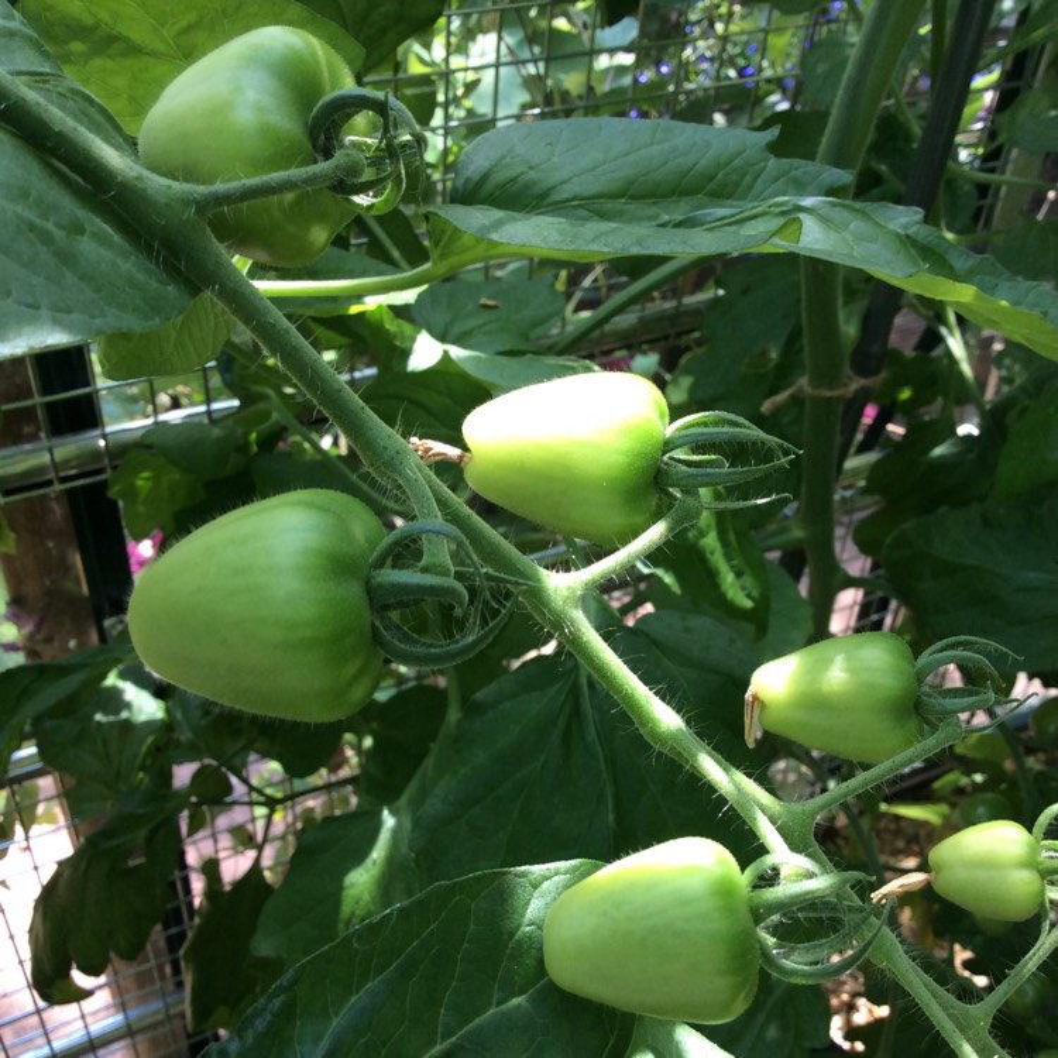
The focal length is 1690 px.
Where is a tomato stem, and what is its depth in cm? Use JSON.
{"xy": [272, 182], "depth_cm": 25.8}
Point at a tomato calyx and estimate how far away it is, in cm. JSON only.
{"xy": [433, 597], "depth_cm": 25.1}
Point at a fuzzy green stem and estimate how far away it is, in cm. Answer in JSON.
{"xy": [666, 727], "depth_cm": 28.0}
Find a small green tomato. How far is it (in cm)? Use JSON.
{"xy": [267, 607], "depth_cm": 25.0}
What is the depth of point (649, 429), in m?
0.268
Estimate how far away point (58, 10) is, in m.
0.315
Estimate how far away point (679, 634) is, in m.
0.405
